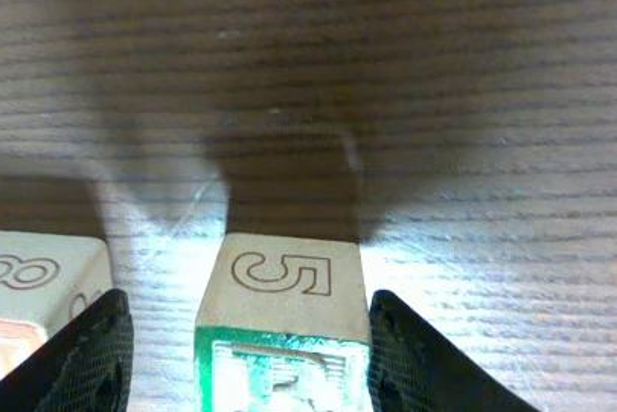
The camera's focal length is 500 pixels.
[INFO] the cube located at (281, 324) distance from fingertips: 0.6 in
